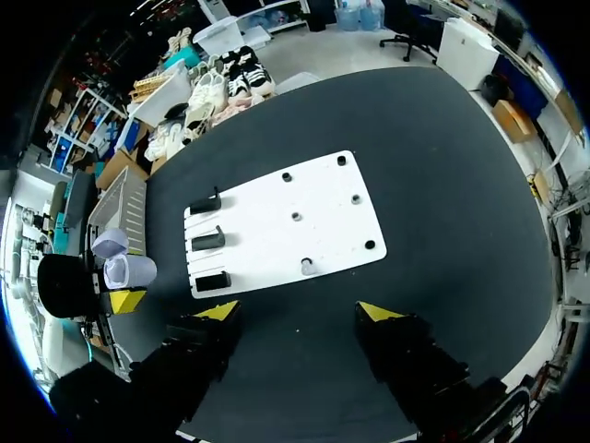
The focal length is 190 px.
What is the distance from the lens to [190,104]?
25.29 inches

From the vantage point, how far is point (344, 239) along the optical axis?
0.779 feet

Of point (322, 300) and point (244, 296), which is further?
point (244, 296)

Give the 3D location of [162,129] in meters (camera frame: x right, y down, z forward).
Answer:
(-0.696, -0.521, 0.710)

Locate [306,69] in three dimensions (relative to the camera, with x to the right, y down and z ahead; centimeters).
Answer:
(6.8, -149.8, 133.7)

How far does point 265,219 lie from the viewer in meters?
0.267

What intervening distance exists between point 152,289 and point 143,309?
0.073 metres

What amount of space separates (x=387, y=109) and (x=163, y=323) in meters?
0.587

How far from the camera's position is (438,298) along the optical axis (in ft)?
0.656

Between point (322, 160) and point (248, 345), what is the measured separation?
0.293 metres

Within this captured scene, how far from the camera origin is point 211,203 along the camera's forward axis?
10.75 inches

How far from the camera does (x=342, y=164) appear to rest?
0.256 meters

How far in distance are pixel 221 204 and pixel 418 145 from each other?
1.084 feet

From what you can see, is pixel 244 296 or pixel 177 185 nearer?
pixel 244 296

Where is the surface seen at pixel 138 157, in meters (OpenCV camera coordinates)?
(-1.338, -0.621, 1.122)

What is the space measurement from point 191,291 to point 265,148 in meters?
0.274

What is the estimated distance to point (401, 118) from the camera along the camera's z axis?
0.259 meters

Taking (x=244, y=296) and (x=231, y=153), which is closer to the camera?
(x=244, y=296)

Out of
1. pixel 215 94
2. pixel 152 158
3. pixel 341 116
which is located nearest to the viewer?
pixel 341 116

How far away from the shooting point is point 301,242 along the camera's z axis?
0.249 meters

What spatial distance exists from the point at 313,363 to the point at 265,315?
96 millimetres

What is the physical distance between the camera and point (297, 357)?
0.749 ft

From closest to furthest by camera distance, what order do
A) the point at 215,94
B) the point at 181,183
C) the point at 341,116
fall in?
the point at 341,116 → the point at 181,183 → the point at 215,94
